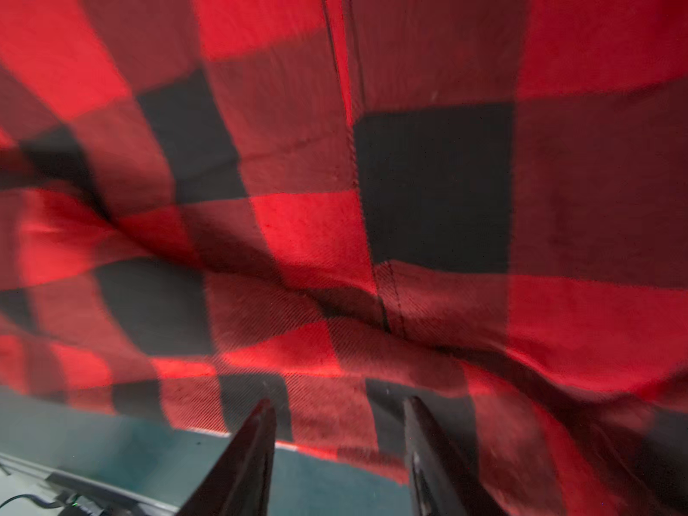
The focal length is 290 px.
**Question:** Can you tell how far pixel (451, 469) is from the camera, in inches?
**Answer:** About 2.8 inches.

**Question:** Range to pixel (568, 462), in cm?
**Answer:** About 10.3 centimeters.

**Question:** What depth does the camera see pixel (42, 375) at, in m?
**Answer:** About 0.171 meters.

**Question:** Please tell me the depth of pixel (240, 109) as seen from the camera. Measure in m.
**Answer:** About 0.084 meters.

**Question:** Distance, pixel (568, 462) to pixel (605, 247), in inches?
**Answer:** About 2.8 inches.

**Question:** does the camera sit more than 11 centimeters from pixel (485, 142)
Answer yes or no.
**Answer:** No.

